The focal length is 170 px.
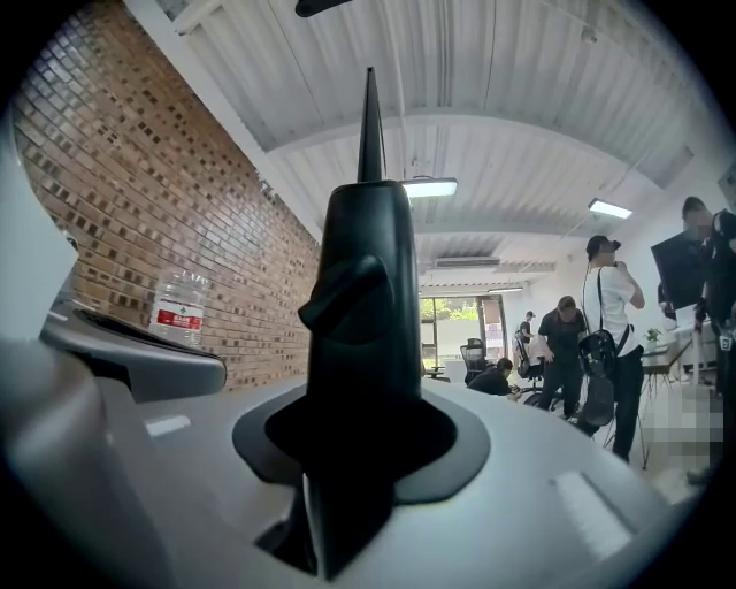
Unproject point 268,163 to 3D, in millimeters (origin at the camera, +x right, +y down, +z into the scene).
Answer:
(-889, -1114, 1220)

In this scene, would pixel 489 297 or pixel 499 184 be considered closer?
pixel 499 184

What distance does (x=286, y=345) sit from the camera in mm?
1523

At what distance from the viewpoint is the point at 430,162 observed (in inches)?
57.33

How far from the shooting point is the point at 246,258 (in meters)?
1.106

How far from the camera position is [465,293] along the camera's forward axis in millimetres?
3488

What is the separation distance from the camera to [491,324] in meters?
3.445

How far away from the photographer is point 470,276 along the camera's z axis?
3.411 m

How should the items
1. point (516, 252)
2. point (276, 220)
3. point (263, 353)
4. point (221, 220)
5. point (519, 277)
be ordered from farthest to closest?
point (519, 277), point (516, 252), point (276, 220), point (263, 353), point (221, 220)

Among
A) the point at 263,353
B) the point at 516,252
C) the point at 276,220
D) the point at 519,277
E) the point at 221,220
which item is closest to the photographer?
the point at 221,220

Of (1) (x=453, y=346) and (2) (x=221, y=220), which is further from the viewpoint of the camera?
(1) (x=453, y=346)

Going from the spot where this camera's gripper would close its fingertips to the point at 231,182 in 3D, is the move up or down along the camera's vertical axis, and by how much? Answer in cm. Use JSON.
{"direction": "up", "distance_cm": 78.9}

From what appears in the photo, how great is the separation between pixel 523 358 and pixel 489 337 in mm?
1422

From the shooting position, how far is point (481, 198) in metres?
1.799

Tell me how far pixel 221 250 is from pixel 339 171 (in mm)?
1385

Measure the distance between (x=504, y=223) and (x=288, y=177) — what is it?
113.50 inches

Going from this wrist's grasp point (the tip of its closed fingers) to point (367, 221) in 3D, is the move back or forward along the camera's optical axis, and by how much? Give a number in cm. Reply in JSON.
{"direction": "back", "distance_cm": 3.0}

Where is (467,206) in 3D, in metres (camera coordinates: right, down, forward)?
(1.297, -1.081, 1.968)

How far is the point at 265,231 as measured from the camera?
4.209ft

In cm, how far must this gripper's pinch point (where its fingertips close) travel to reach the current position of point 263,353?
146.3

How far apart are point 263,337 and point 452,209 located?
2.585 metres

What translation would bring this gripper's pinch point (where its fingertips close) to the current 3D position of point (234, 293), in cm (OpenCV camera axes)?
(-89.5, -1.9, 88.9)

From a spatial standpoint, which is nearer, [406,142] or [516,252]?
[406,142]

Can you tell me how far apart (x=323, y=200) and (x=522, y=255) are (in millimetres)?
3765

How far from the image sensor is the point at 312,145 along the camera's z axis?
1175mm

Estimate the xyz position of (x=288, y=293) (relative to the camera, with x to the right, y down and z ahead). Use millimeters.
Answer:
(-783, 48, 1600)

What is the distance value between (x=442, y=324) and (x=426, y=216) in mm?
2236
